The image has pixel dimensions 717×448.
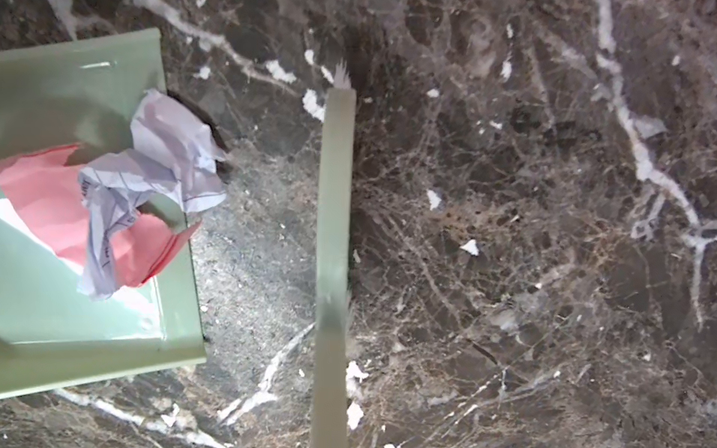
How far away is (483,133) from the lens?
213mm

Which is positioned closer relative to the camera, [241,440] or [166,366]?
[166,366]

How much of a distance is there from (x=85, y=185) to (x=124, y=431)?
0.409 feet

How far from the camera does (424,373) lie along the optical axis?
0.250 meters

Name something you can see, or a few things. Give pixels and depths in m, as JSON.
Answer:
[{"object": "paper scraps", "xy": [154, 163], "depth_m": 0.196}]

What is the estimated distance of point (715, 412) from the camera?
0.277m

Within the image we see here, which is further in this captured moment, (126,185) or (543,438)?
(543,438)

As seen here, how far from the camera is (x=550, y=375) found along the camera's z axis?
0.846ft

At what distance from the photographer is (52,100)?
188mm

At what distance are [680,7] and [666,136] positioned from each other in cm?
4.6

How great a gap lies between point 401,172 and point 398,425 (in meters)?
0.126

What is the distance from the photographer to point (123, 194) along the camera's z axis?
0.195 meters

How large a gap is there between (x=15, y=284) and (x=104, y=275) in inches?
1.84

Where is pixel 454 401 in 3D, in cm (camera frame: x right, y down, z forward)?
(4.8, 8.5, 25.7)

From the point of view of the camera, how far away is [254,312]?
0.750 feet

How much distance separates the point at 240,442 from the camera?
253 millimetres

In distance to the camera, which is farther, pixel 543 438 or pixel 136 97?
pixel 543 438

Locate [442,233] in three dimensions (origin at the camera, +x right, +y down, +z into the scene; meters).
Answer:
(0.036, 0.005, 0.226)
